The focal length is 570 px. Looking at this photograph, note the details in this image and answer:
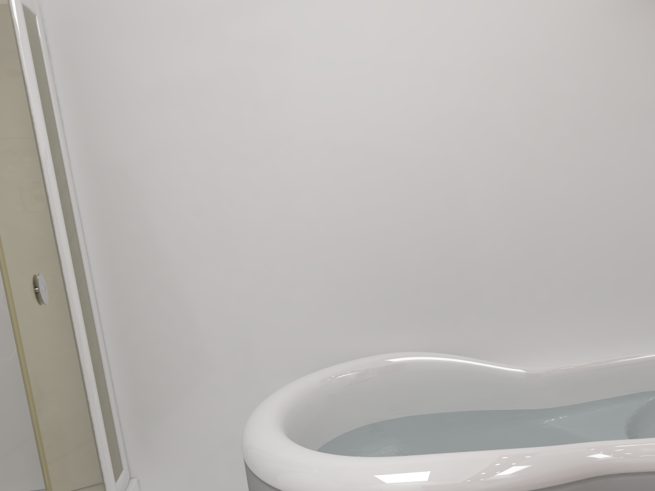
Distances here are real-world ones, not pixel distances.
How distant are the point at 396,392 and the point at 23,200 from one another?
58.1 inches

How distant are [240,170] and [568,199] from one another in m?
1.28

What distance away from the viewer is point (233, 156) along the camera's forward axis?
2242 mm

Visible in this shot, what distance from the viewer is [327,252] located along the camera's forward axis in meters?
2.25

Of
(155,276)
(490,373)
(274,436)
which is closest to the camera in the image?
(274,436)

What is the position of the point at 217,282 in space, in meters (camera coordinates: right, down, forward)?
(-0.45, 0.15, 2.29)

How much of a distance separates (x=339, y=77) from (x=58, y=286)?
129 cm

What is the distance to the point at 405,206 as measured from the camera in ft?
7.26

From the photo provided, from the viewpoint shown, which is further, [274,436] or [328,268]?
[328,268]

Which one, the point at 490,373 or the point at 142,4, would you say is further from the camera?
the point at 142,4

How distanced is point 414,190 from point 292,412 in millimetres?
953

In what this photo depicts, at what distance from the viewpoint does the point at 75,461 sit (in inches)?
78.1

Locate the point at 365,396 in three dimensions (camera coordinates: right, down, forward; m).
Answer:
(0.14, 0.56, 2.10)

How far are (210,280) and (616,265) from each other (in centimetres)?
159

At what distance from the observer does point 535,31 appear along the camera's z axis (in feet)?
6.96

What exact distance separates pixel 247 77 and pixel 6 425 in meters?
1.77

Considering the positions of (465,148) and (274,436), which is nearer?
(274,436)

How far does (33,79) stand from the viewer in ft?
6.64

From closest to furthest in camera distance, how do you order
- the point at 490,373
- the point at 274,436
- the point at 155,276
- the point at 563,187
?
1. the point at 274,436
2. the point at 490,373
3. the point at 563,187
4. the point at 155,276

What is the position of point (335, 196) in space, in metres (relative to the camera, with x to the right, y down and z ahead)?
(0.03, -0.19, 2.23)

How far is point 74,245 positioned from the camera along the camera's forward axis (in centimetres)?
220

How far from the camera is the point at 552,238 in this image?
7.18 ft

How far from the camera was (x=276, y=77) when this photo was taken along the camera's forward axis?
220cm
